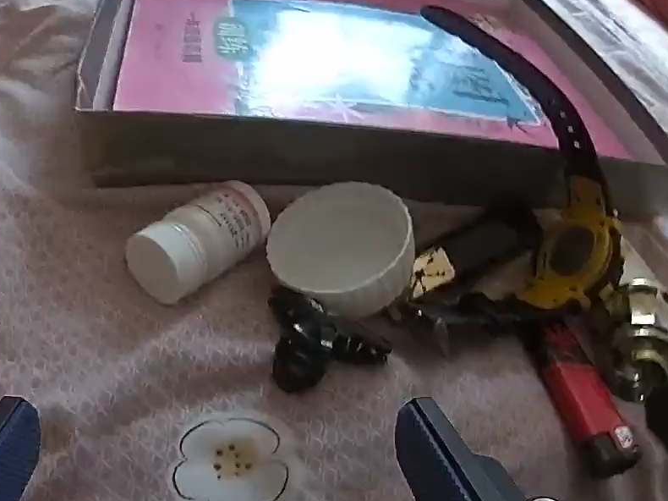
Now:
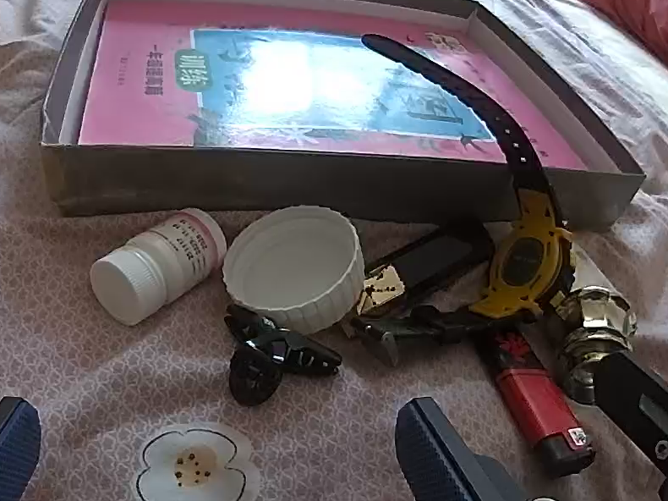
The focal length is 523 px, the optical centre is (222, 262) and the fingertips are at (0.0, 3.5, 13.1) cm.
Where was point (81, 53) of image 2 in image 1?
[115, 19]
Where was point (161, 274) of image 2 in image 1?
[202, 250]
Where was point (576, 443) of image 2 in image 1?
[622, 443]
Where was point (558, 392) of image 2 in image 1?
[604, 388]
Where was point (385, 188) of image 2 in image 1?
[432, 167]
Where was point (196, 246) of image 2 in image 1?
[240, 222]
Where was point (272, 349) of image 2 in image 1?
[319, 335]
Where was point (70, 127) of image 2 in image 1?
[105, 93]
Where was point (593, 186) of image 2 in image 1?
[638, 176]
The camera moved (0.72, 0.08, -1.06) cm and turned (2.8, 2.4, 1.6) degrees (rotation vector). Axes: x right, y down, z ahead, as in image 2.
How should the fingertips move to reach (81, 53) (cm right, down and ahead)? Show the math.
Match in image 1: (115, 19)
Lens distortion: too large to triangulate
Depth ≈ 25.8 cm
Right of the camera ≈ -7.6 cm
Down from the camera ≈ -11.2 cm
Offset = (right, down, depth) - fingertips = (-7.6, -11.2, 25.8) - (0.0, 3.5, 13.1) = (-7.6, -14.7, 12.7) cm
If I closed now, would that point be between the fingertips? no
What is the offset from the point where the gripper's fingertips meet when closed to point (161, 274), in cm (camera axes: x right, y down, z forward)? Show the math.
Match in image 1: (202, 250)
Lens distortion: small
Without the rotation = (202, 250) rotated by (-2.8, -2.4, -1.6) degrees = (180, 276)
Disparity in x = 180 - 161 = 19 px
Pixels from centre = 180 - 222 = -42 px
Depth = (focal length · move right - pixels from centre · move ahead) / disparity = (523 · 0.72 - (-42) · (-1.06)) / 19 = (376.56 - 44.52) / 19 = 332.04 / 19 = 17.5 cm
Right of the camera = (x - centre x) · depth / focal length = (161 - 222) · 17.5 / 523 = -2.0 cm
Down from the camera = (y - centre y) · depth / focal length = (274 - 262) · 17.5 / 523 = 0.4 cm
Offset = (right, down, depth) - fingertips = (-2.0, 0.4, 17.5) - (0.0, 3.5, 13.1) = (-2.0, -3.1, 4.4) cm
If I closed now, would that point be between the fingertips? no
